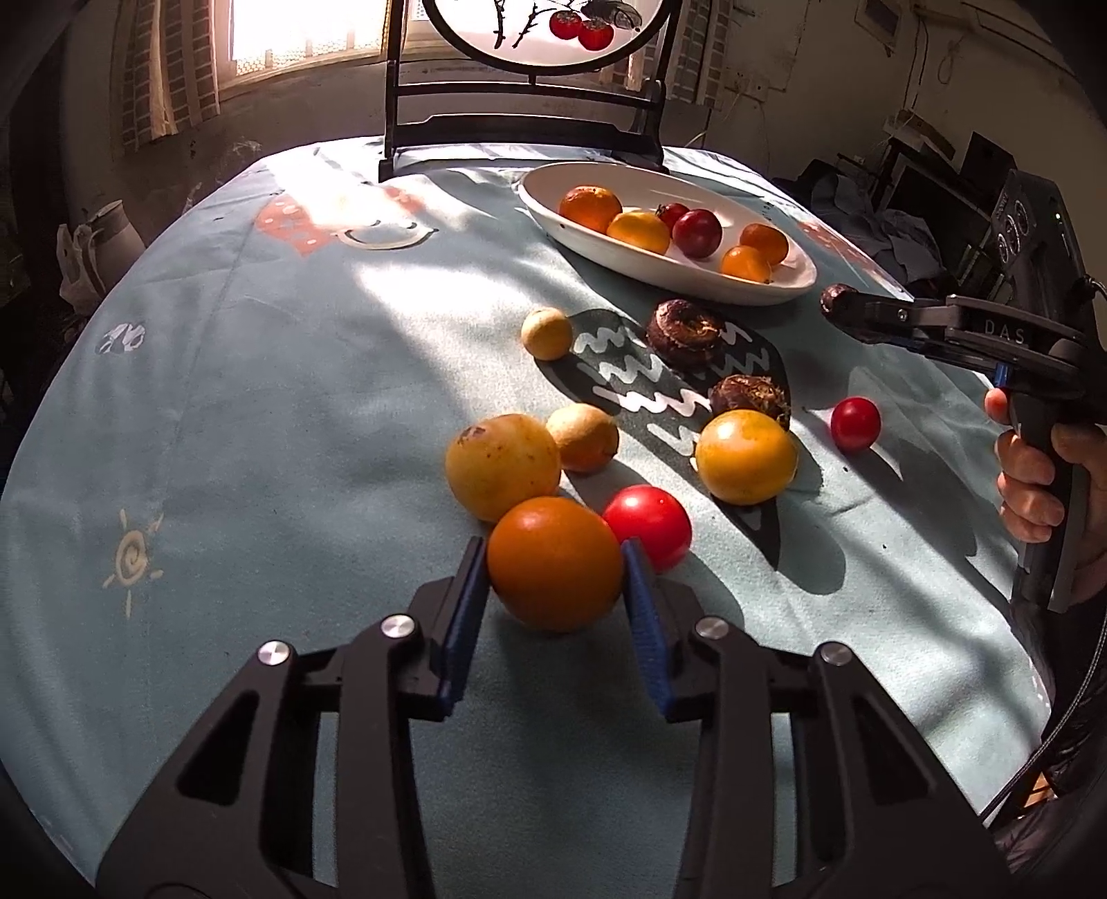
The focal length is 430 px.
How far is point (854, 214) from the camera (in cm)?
88.3
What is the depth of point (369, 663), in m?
0.064
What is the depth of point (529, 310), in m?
0.232
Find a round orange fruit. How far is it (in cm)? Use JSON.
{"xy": [555, 564], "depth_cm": 10.6}
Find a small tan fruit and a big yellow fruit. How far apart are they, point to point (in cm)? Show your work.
Small tan fruit: pixel (583, 438), depth ≈ 15.2 cm
Big yellow fruit: pixel (504, 465), depth ≈ 12.9 cm
Gap in the image plane ≈ 2.7 cm
Depth gap = 15.2 - 12.9 = 2.3 cm
Distance = √(gap in the image plane² + depth gap²) = √(2.7² + 2.3²) = 3.5 cm
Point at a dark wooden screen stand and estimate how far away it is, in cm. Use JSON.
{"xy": [526, 132], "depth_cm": 44.0}
